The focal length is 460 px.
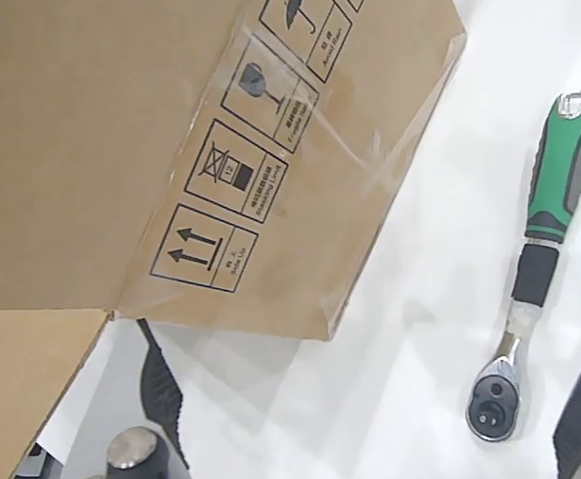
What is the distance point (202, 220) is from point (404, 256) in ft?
0.485

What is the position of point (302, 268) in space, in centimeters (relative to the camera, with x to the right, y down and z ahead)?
(0.7, 2.1, 28.0)

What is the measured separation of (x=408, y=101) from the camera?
0.951 ft

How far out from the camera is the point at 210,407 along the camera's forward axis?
0.393 m

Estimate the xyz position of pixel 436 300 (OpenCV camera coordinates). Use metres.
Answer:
(0.094, 0.043, 0.288)

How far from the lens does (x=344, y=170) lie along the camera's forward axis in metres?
0.273

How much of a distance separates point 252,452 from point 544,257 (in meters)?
0.259

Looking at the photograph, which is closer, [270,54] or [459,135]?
[270,54]

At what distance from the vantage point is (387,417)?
0.955ft

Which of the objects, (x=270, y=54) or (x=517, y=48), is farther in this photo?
(x=517, y=48)

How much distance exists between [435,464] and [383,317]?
0.325 feet

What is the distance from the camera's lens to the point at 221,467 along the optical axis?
37.1 centimetres

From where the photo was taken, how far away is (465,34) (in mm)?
306

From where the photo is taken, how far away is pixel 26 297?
17.9cm

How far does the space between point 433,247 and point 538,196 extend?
0.271ft

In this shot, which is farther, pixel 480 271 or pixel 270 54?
pixel 480 271

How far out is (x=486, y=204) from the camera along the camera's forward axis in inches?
11.10

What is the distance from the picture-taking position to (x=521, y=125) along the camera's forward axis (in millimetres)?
278

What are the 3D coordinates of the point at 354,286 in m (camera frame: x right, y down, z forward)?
(0.045, 0.037, 0.327)

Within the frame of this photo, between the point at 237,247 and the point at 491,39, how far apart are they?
0.228 metres

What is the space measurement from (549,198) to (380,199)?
0.369 ft
